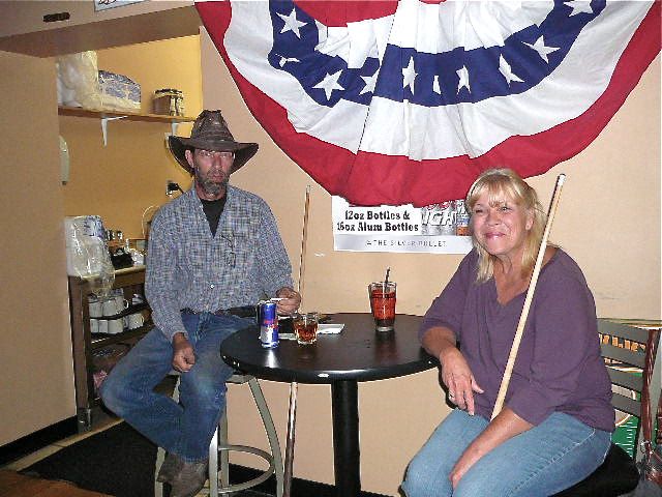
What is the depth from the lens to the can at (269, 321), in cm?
208.5
